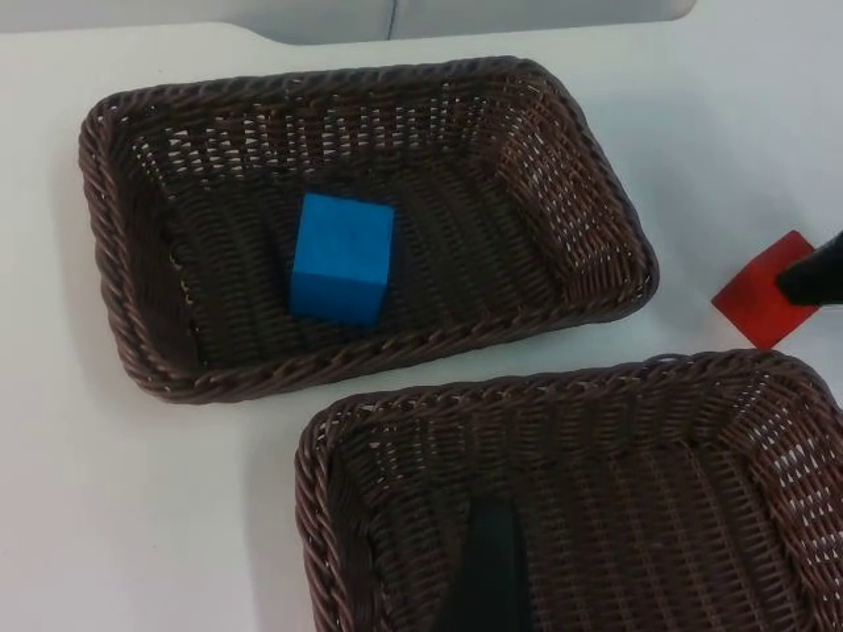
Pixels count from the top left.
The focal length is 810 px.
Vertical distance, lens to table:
41.1 cm
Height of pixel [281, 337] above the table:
1.6 cm
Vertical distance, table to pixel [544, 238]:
2.1 cm
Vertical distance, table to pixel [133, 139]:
5.5 cm
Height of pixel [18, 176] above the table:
0.0 cm
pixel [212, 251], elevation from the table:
1.6 cm
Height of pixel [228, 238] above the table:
1.5 cm
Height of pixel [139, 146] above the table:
5.0 cm
